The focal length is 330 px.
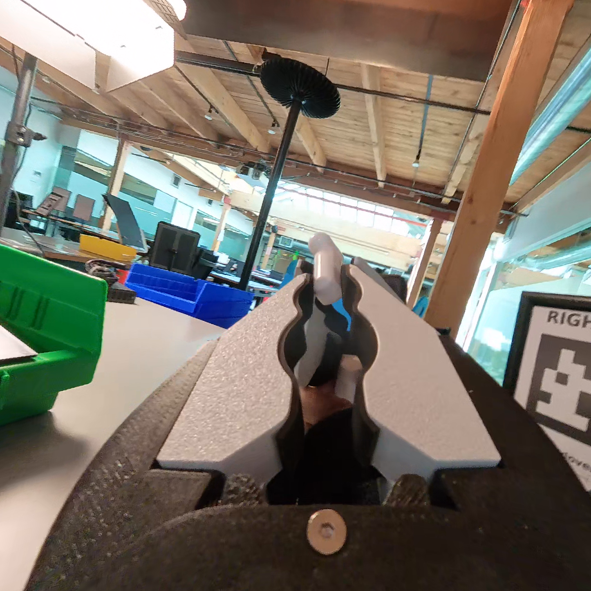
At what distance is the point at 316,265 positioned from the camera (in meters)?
0.148

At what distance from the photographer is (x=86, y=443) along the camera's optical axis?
0.232 metres

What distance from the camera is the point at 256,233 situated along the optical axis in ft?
5.613

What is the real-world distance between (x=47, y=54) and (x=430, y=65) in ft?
6.600

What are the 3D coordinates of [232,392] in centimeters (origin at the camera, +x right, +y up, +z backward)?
(-1.4, -2.4, -7.9)

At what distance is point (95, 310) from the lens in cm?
26.2

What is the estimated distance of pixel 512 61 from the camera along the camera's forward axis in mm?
1576

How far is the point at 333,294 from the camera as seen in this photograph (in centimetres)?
14.0

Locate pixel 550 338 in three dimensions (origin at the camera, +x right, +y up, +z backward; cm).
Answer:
(43.2, -7.5, -51.0)

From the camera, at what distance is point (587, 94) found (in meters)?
1.888

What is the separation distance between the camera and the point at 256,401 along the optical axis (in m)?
0.076

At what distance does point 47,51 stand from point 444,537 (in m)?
0.908

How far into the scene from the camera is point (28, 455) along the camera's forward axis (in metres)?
0.209

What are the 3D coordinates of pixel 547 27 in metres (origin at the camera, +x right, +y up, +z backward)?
(1.202, 1.262, -1.506)
